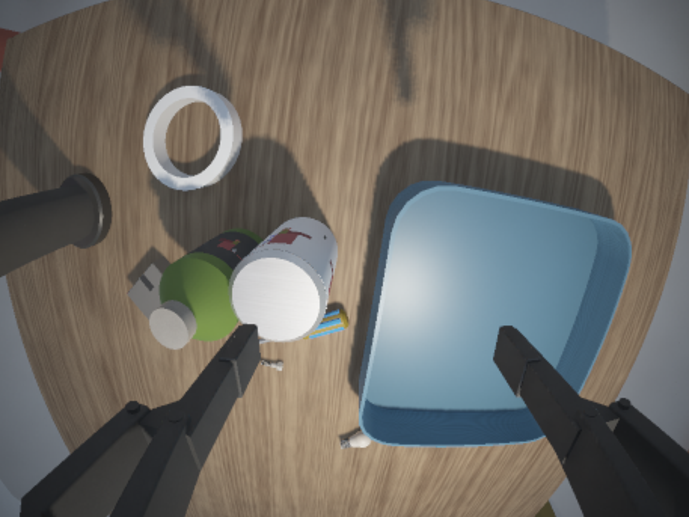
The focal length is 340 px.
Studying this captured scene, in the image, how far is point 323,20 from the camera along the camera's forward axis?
0.259 meters

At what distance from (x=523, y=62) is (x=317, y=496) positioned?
2.119 feet

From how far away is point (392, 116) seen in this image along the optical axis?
0.936 ft

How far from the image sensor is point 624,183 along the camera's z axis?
286 millimetres

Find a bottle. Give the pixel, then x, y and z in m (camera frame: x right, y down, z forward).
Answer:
(201, 291), at (-0.097, 0.023, 0.214)

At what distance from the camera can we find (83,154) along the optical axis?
0.304 m

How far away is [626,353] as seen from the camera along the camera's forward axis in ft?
1.153

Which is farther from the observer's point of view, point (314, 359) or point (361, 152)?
point (314, 359)

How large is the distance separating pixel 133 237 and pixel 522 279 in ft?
1.417

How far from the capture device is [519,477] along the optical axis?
1.400 ft

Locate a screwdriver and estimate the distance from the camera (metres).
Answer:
[329,324], 0.325 metres

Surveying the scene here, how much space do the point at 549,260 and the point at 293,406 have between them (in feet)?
1.126

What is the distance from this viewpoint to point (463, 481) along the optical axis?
42.7cm

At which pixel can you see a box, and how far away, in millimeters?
(148, 287), 319 millimeters

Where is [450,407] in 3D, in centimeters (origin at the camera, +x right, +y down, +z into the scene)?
(13.0, 18.6, 37.5)

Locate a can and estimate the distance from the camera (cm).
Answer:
(285, 281), 20.5 cm

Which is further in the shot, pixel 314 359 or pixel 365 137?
pixel 314 359

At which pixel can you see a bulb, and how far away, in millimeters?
(355,440), 378 millimeters

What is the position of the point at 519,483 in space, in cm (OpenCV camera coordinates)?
(29.7, 38.8, 43.2)

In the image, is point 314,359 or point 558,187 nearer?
point 558,187

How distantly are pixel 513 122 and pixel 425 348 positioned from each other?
252 mm

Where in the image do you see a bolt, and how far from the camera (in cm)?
(273, 365), 36.0 cm

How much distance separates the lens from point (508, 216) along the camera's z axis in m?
0.303
